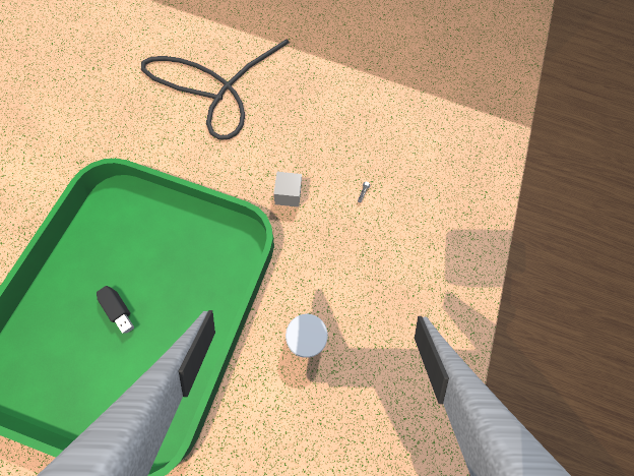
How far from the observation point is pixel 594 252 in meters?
1.101

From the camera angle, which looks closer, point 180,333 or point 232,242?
point 180,333

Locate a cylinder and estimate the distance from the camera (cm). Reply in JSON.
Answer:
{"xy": [306, 336], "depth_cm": 25.7}

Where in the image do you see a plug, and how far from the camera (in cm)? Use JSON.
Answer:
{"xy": [115, 308], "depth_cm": 26.9}

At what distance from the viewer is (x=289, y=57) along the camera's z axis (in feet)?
1.250

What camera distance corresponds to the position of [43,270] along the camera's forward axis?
287 mm

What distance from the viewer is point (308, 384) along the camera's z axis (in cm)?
27.4

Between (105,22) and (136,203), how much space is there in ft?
0.749

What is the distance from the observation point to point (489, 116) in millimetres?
372

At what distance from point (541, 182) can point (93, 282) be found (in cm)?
131.5

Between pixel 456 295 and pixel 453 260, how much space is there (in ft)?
0.104

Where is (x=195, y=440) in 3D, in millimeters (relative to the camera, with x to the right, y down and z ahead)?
(-88, 147, 250)

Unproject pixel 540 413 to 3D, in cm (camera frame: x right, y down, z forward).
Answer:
(60.2, 47.3, 93.5)

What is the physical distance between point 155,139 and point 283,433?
28.7 cm

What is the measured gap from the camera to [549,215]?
1135 millimetres

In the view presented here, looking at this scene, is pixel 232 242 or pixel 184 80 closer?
pixel 232 242

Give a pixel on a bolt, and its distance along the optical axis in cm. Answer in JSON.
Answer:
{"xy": [363, 192], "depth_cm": 32.7}

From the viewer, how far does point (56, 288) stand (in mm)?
283

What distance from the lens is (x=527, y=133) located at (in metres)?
0.368

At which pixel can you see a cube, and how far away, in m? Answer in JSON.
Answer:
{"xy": [288, 189], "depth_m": 0.304}

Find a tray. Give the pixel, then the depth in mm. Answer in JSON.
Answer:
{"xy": [157, 278], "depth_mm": 290}

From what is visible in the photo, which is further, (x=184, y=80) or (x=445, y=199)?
(x=184, y=80)
